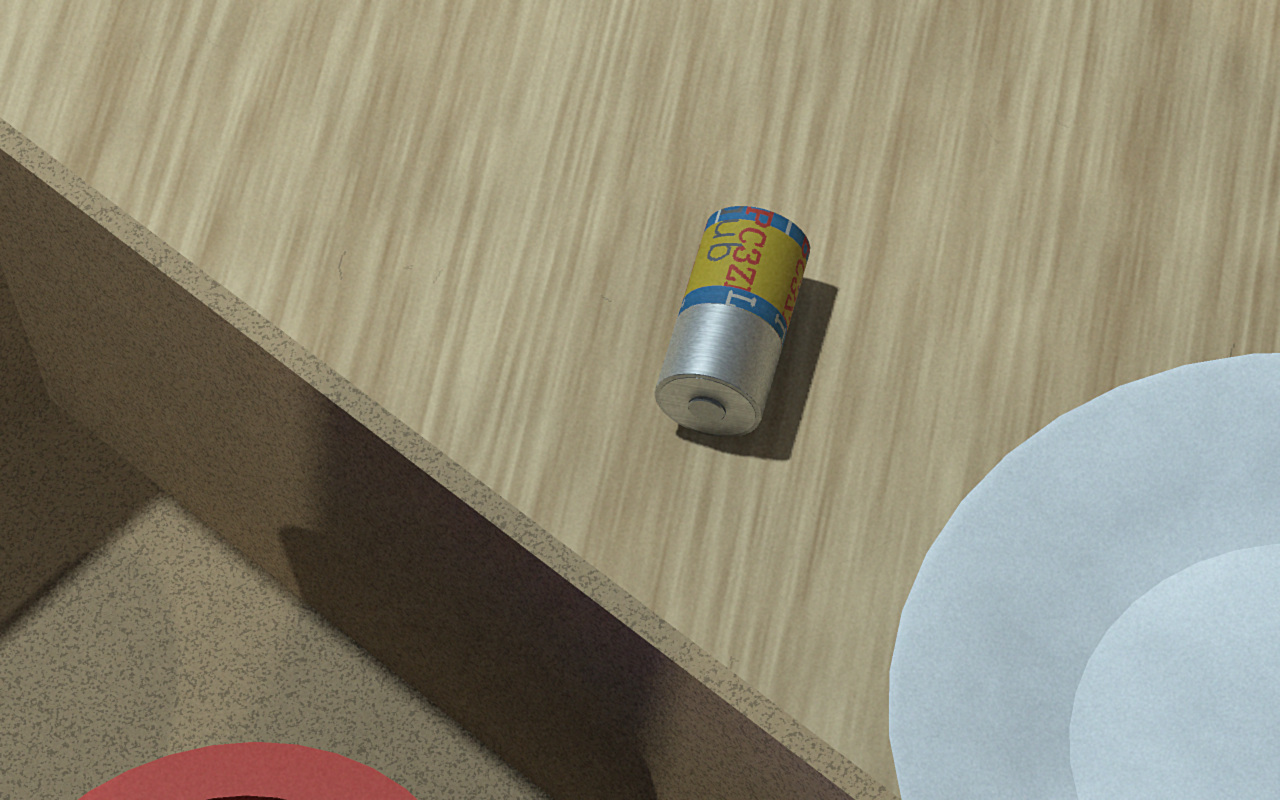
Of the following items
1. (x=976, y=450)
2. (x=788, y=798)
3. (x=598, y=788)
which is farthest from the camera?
(x=976, y=450)

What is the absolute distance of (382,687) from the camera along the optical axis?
98.8 cm

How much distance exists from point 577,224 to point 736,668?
13.4 cm

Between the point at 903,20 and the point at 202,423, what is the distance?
228 millimetres

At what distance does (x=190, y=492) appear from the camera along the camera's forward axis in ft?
3.31

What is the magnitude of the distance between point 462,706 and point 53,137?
211 mm

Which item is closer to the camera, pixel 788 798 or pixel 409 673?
pixel 788 798

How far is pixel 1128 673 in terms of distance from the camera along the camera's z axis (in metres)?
0.97

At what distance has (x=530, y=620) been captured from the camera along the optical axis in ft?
2.94

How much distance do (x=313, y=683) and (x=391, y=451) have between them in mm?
120

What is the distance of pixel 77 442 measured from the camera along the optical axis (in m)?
1.03

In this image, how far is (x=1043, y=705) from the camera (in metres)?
0.97

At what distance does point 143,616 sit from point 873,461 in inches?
6.89

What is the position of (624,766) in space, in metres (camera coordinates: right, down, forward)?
(-0.003, 0.078, 0.916)

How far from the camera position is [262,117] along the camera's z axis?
3.568 ft

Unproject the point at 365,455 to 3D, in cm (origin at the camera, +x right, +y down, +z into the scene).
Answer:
(-5.7, 1.2, 89.9)

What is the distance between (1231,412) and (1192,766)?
8.7cm

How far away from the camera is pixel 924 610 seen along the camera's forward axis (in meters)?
0.96

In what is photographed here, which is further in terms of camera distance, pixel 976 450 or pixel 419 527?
pixel 976 450

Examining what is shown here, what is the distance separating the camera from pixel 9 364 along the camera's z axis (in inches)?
40.14

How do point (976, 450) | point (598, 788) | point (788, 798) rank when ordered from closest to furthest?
point (788, 798) < point (598, 788) < point (976, 450)

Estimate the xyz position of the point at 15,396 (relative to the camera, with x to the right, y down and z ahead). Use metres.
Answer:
(-0.149, -0.001, 1.029)
